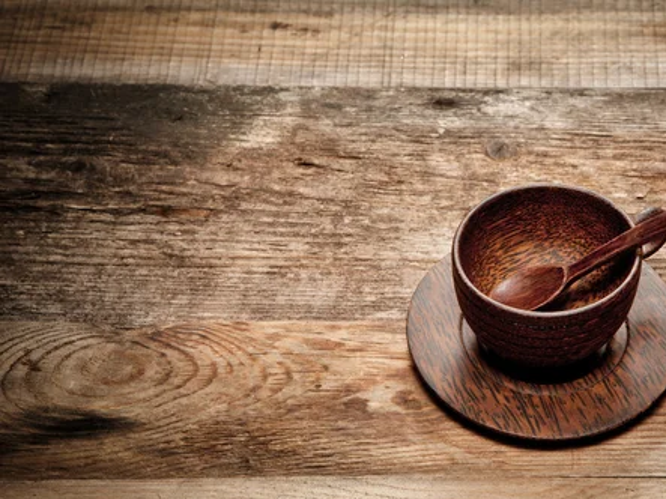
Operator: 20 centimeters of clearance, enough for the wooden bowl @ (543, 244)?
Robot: Yes
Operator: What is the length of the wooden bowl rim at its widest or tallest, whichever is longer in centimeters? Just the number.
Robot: 8.1
